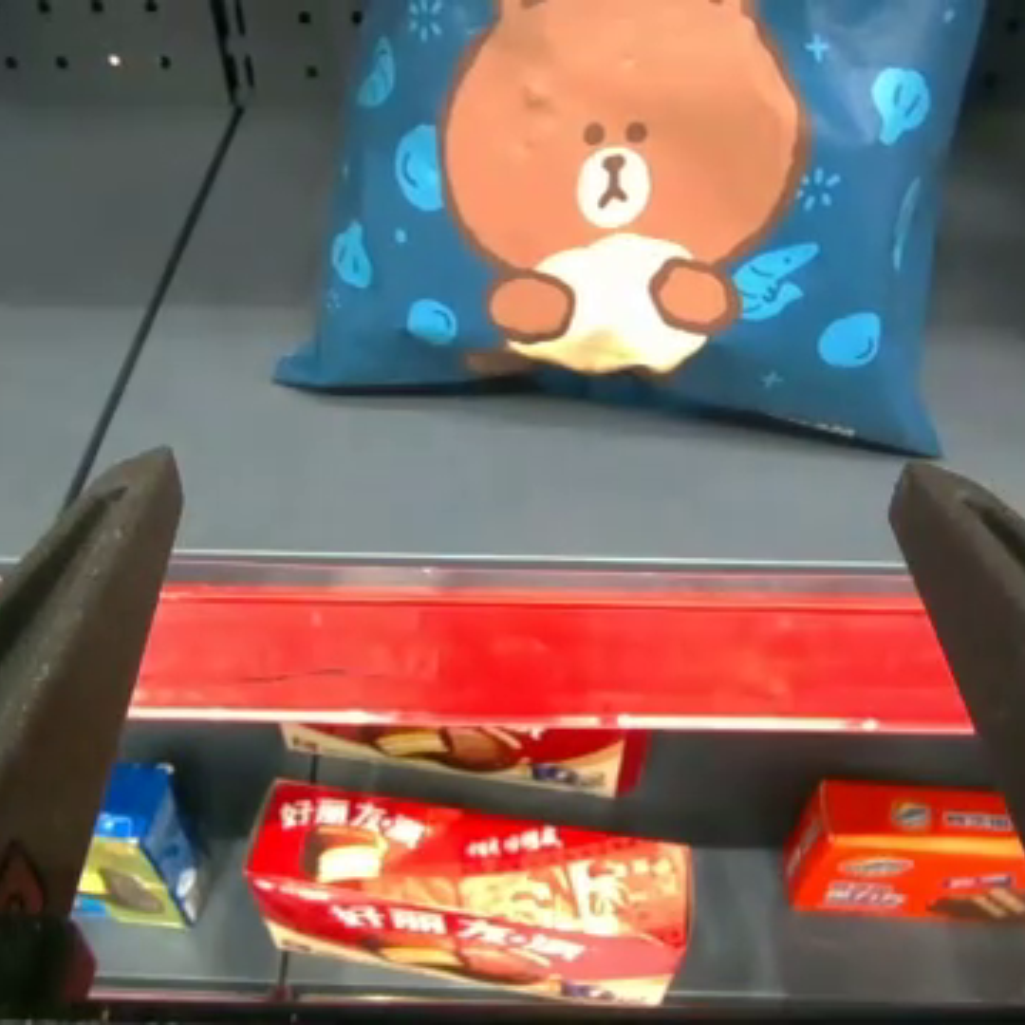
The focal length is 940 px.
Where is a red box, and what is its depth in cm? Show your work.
Position in the image: (459, 895)
Endpoints: (250, 861), (688, 933)
Size in pixels = sqrt((688 - 250)**2 + (933 - 861)**2) = 444 px
True size ~ 25.2 cm
Depth = focal length * true size / size in pixels = 940 * 25.2 / 444 = 53.4 cm
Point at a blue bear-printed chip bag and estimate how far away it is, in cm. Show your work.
Position in the image: (636, 214)
Endpoints: (345, 163), (934, 225)
Size in pixels = sqrt((934 - 345)**2 + (225 - 163)**2) = 592 px
True size ~ 16.0 cm
Depth = focal length * true size / size in pixels = 940 * 16.0 / 592 = 25.4 cm
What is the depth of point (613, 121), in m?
0.227
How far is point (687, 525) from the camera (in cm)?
28.1
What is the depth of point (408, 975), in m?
0.600
